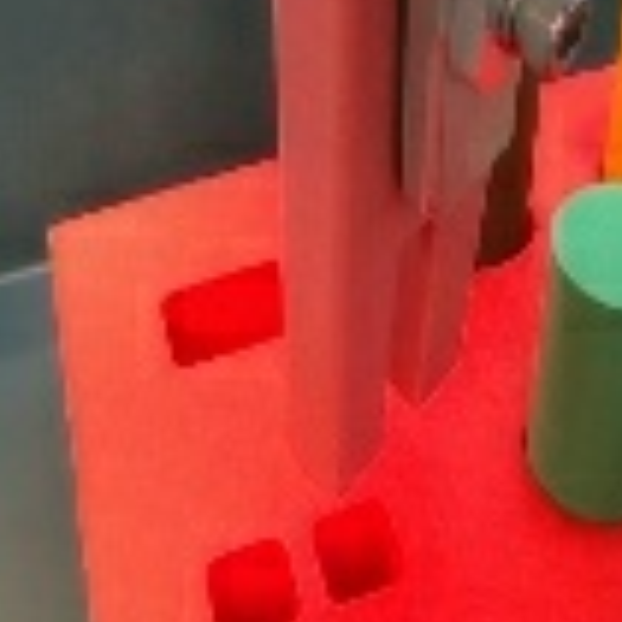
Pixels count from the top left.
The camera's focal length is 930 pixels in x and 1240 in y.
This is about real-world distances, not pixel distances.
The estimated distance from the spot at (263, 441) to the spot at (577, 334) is 8.1cm.
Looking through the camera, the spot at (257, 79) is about 35.4cm away.
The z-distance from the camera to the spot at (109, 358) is 25.0cm.
